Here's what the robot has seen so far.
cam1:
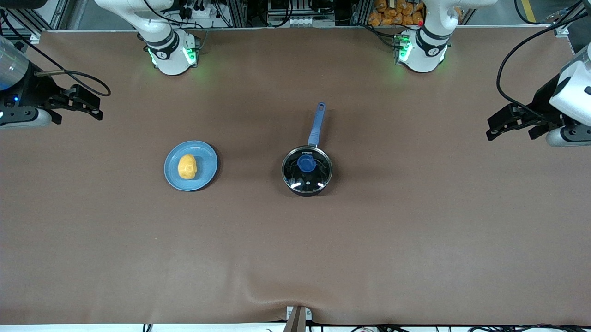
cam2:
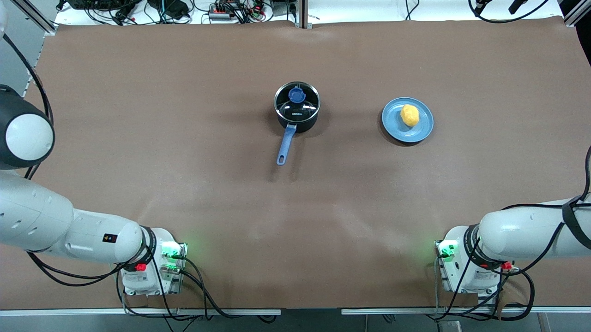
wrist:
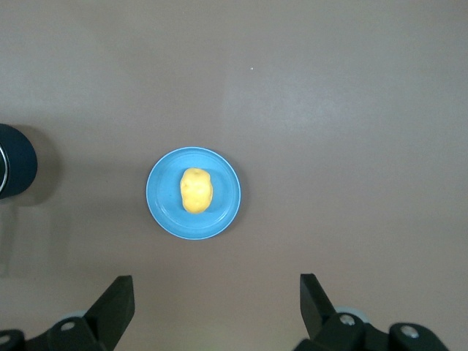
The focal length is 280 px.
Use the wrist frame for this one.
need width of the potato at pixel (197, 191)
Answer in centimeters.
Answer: Around 6.3 centimeters, I'd say.
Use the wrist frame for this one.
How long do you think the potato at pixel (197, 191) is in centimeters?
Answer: Around 9.2 centimeters long.
